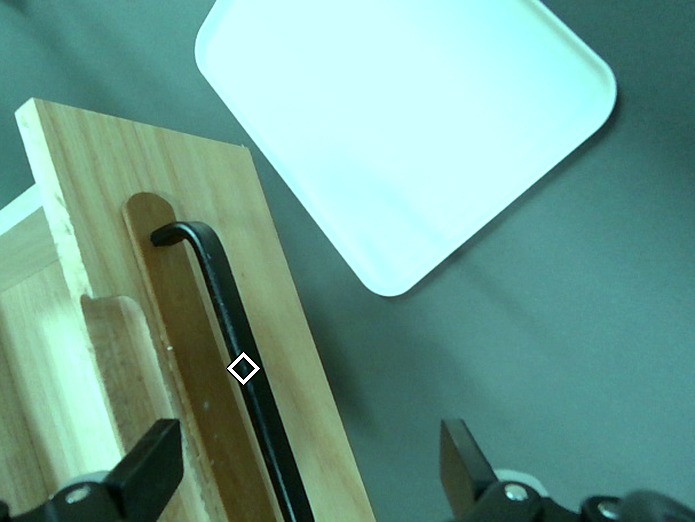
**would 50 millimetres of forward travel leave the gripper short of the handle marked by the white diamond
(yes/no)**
No.

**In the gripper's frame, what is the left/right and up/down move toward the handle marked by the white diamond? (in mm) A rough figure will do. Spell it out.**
Left: twenty-six millimetres, up: fourteen millimetres.

